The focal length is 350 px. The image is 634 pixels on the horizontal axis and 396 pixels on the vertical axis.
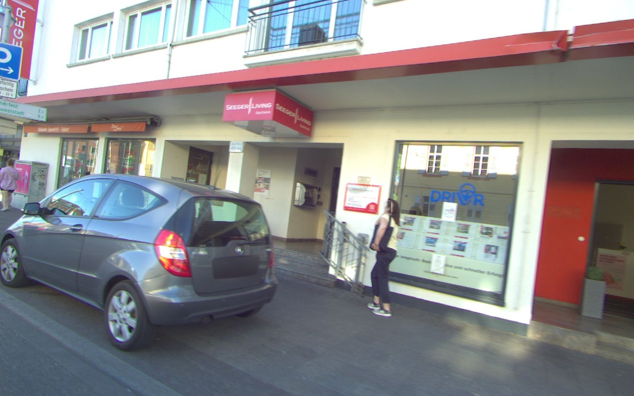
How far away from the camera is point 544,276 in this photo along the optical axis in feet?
21.6

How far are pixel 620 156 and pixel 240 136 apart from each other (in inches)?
294

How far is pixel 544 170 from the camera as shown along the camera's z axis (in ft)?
16.7

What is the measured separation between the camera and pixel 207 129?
8.93m

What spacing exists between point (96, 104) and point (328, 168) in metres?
6.57

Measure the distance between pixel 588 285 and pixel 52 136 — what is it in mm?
16574

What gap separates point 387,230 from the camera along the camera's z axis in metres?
5.19

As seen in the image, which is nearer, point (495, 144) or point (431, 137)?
point (495, 144)

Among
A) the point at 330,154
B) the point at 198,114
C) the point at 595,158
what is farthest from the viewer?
the point at 330,154

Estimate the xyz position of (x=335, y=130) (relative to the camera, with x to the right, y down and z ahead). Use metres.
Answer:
(0.35, -1.27, 6.96)

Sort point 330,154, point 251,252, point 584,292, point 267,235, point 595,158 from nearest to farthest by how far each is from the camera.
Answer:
1. point 251,252
2. point 267,235
3. point 584,292
4. point 595,158
5. point 330,154

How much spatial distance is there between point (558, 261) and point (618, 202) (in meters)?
8.19

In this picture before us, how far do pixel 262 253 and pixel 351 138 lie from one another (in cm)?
346

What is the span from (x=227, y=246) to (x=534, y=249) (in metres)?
4.35

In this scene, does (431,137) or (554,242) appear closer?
(431,137)

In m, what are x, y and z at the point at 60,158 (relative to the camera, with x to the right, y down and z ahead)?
(-9.28, -1.36, 13.00)

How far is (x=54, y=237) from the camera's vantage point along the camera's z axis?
3980 millimetres

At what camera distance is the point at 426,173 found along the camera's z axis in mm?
10910

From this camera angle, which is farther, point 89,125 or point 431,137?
point 89,125

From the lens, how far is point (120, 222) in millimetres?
3456

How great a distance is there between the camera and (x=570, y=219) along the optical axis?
21.1 ft

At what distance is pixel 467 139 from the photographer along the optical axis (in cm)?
568

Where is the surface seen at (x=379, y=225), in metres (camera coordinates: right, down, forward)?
(0.96, 0.40, 5.37)
